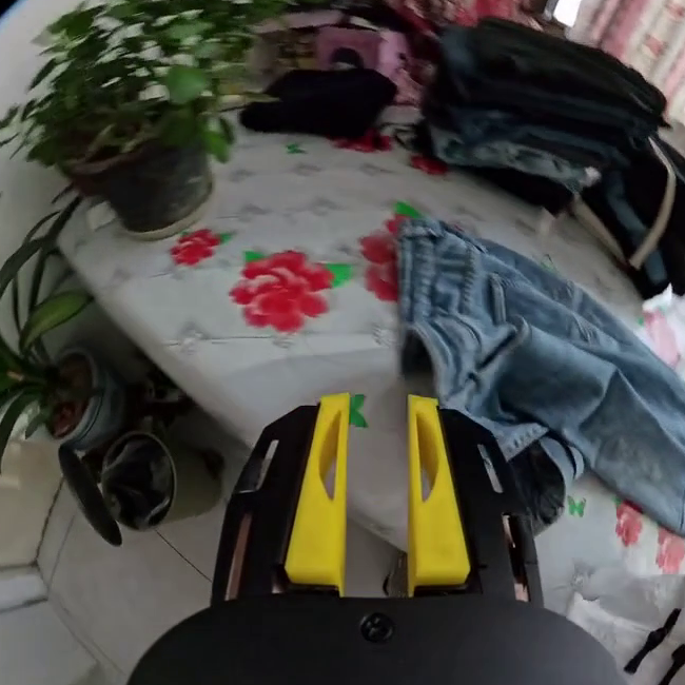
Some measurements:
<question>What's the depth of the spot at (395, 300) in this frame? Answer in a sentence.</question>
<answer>Its depth is about 50.7 centimetres.</answer>
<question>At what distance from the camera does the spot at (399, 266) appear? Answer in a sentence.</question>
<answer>I'd estimate 51.5 centimetres.</answer>
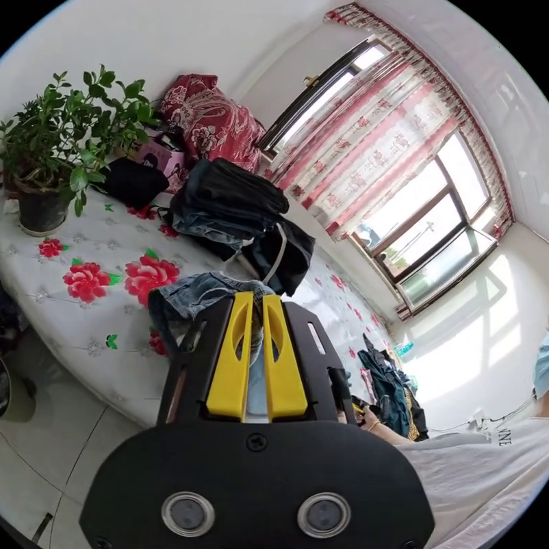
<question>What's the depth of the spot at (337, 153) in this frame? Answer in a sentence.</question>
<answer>Its depth is about 233.4 centimetres.</answer>
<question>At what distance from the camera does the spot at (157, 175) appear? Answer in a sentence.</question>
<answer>I'd estimate 108.1 centimetres.</answer>
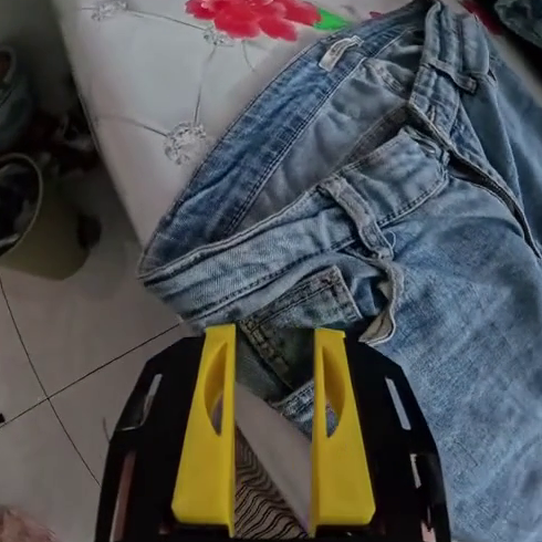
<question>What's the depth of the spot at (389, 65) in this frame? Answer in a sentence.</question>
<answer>Its depth is about 32.3 centimetres.</answer>
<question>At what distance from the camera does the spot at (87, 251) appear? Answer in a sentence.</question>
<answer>I'd estimate 130.4 centimetres.</answer>
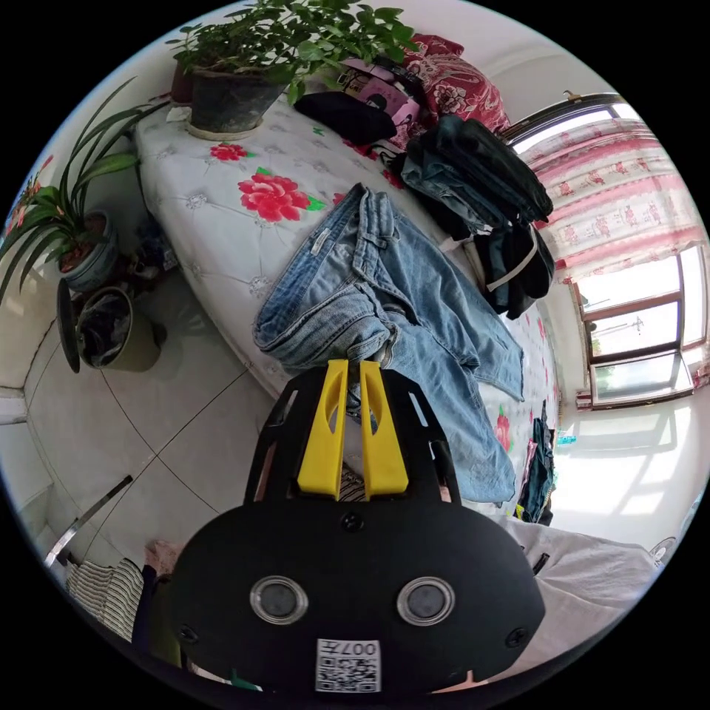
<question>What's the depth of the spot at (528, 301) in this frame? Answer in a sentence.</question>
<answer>Its depth is about 77.0 centimetres.</answer>
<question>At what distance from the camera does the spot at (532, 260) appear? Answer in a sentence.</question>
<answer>I'd estimate 65.0 centimetres.</answer>
